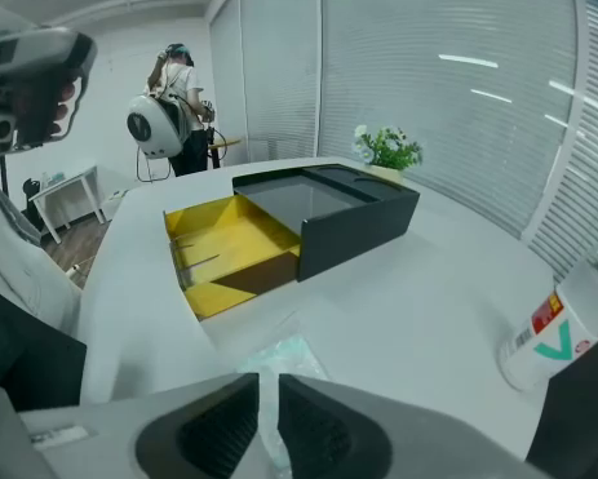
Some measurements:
The 3D distance between the point at x=133, y=181 and the point at x=251, y=118 comes to 205.9 centimetres.
The 3D distance between the drawer at x=231, y=248 and the packet at x=288, y=356 comes to 18.0 centimetres.
The 3D distance between the point at x=131, y=176 and the point at x=233, y=227 comes to 322.2 centimetres.
